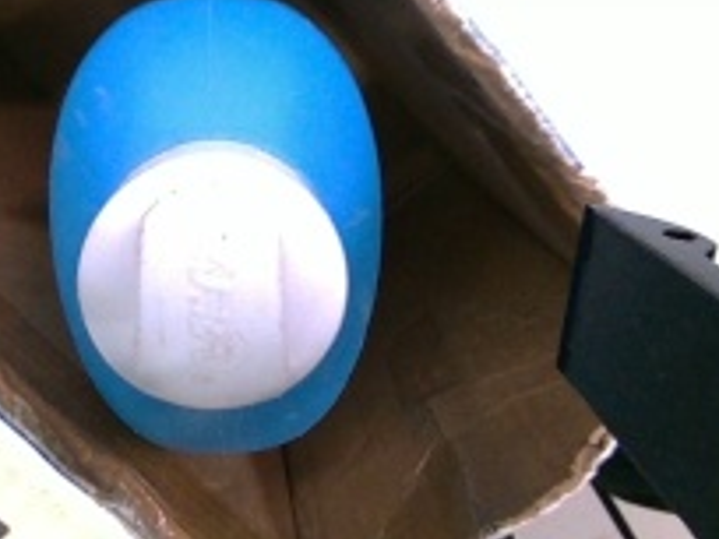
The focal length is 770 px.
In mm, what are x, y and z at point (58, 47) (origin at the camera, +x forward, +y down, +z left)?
(255, -79, 107)

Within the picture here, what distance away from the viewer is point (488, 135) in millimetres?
148

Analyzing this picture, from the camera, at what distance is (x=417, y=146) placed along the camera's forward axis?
0.27m

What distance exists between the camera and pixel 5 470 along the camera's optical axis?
1.047 ft

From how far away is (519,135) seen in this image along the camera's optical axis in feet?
0.40

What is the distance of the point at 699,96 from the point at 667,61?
0.02m

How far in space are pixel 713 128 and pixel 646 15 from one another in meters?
0.05

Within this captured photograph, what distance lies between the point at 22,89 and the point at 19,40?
0.02 metres

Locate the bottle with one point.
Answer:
(220,248)

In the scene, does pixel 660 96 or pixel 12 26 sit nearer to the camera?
pixel 12 26

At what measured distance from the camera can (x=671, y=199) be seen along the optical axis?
31.8cm

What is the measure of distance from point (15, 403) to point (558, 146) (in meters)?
0.10

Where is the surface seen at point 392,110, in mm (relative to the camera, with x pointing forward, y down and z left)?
(268, -55, -10)

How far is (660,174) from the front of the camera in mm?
314

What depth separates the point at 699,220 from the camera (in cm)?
32.4

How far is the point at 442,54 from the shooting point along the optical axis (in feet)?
0.41
